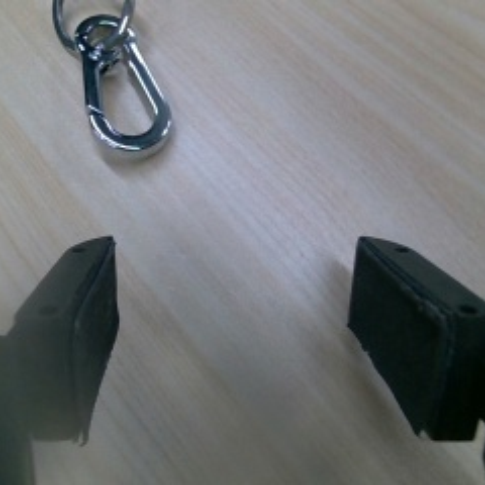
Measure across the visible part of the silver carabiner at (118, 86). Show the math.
True size ~ 2.1 cm
Edge pixels: (86, 102), (148, 73)
Size in the image = sqrt((148 - 86)**2 + (102 - 73)**2) = 68 px
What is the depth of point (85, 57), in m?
0.132
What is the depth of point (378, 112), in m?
0.126
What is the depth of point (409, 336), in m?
0.075
